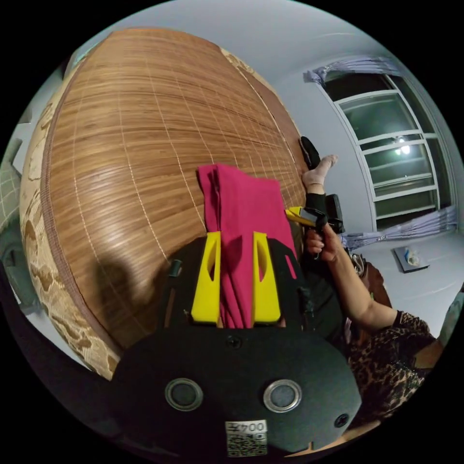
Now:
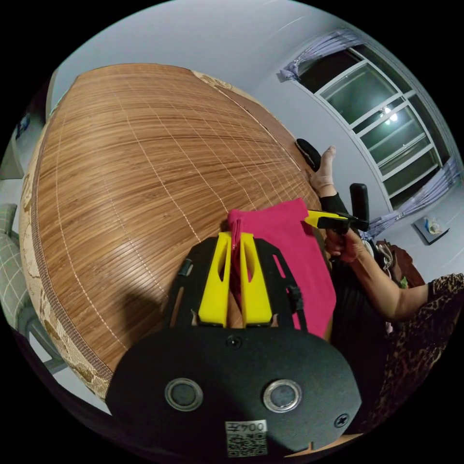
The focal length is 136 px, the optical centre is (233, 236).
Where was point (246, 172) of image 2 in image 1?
[240, 144]
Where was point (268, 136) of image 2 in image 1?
[273, 123]
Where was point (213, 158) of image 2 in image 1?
[214, 123]
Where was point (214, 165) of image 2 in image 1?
[213, 129]
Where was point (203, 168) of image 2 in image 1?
[203, 128]
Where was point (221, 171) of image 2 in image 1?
[217, 135]
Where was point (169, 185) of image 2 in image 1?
[172, 133]
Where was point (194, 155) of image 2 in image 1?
[198, 116]
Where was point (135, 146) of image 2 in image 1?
[151, 97]
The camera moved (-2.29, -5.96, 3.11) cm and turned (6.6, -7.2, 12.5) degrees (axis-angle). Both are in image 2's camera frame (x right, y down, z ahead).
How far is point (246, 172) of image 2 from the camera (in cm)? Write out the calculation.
Match in image 1: (240, 144)
Lens distortion: too large to triangulate
Depth: about 32.6 cm
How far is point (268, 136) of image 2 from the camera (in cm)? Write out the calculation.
Match in image 1: (273, 123)
Lens distortion: too large to triangulate
Depth: about 58.9 cm
